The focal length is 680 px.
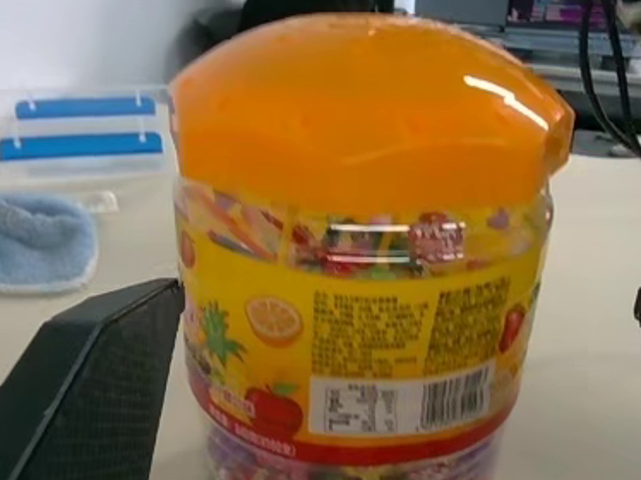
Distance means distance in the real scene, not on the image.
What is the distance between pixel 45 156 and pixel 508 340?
0.518 meters

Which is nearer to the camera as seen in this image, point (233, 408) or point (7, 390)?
point (7, 390)

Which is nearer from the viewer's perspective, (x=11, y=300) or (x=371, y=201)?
(x=371, y=201)

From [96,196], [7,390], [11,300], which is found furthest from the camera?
[96,196]

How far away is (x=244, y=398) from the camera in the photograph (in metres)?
0.201

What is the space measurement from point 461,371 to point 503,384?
0.086 feet

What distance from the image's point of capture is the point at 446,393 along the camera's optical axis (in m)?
0.191

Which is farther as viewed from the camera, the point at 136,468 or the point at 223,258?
the point at 223,258

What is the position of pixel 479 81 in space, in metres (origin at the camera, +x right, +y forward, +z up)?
(0.043, 0.182, 0.043)

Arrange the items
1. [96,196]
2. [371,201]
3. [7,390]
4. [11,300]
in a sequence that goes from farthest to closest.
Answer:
[96,196]
[11,300]
[371,201]
[7,390]

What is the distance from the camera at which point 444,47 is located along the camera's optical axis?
0.634 feet

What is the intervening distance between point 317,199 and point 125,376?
99mm

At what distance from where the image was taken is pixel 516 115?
0.177m

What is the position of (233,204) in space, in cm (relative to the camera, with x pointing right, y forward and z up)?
(-2.3, 18.6, 0.9)

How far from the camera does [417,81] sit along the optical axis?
18.0 cm

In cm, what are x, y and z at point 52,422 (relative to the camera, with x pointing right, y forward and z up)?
(-2.5, 6.3, -1.7)

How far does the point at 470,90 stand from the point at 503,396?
0.097 meters

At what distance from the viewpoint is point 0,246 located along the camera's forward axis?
0.480m

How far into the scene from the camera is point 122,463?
0.077 meters

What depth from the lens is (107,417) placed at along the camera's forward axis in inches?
2.89

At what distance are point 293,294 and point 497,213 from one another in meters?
0.058

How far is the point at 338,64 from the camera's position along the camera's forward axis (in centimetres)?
18.6

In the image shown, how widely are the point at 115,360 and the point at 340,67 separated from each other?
127mm
